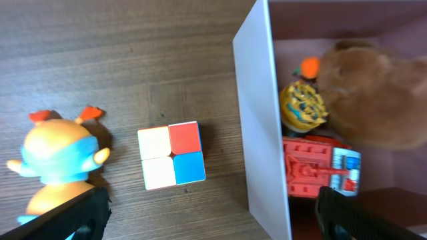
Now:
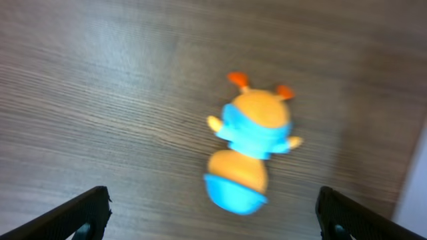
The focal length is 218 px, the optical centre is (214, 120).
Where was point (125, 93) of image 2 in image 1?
out of view
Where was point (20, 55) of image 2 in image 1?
out of view
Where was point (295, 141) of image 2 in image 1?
[102, 154]
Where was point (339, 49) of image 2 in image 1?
[131, 57]
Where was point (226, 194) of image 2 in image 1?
hidden
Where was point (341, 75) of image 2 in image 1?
[141, 78]
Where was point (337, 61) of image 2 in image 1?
[133, 68]
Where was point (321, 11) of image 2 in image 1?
[101, 32]
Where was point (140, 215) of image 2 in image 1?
out of view
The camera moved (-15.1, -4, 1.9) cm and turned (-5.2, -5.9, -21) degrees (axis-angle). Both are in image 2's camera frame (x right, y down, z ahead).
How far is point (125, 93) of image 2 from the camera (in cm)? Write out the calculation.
Match in image 1: out of view, so can't triangulate
Depth by eye ≈ 20.4 cm
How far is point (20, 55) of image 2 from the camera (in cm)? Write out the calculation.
Match in image 1: out of view, so can't triangulate
Depth by eye ≈ 19.8 cm
